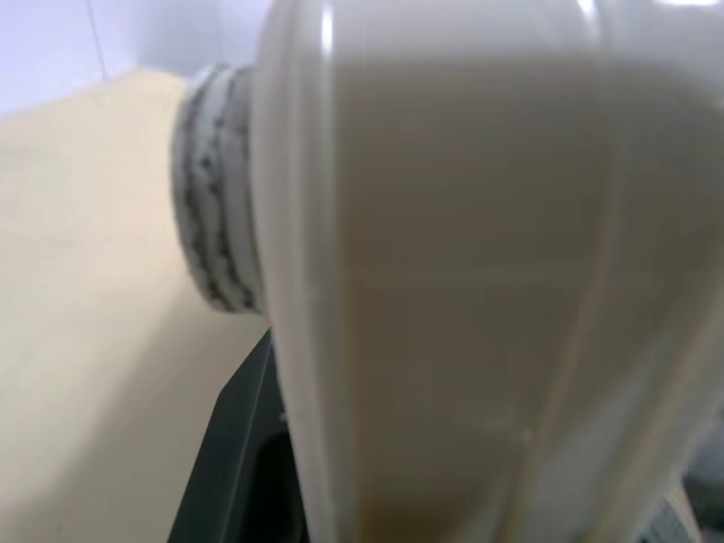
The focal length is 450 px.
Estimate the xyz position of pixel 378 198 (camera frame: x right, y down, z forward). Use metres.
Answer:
(0.002, -0.011, 0.065)

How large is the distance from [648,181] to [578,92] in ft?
0.05

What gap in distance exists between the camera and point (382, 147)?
0.210ft

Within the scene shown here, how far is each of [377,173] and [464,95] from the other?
0.02 m

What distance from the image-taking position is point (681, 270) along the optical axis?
0.06 m

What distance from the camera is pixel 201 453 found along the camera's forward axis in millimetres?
62

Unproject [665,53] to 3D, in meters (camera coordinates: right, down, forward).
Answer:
(0.043, -0.031, 0.062)

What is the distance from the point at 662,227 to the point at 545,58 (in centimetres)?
2.9

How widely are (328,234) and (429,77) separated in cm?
2.7

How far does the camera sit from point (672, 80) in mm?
61

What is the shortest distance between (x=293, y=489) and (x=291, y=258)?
1.34 inches

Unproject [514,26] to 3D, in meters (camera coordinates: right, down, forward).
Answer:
(0.022, -0.036, 0.064)

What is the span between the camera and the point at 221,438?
63 mm

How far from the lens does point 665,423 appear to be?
2.69 inches

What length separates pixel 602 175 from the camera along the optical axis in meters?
0.06

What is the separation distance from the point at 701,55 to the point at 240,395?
3.23 inches

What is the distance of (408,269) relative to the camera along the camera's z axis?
0.221 feet

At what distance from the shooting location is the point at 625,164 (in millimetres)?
62
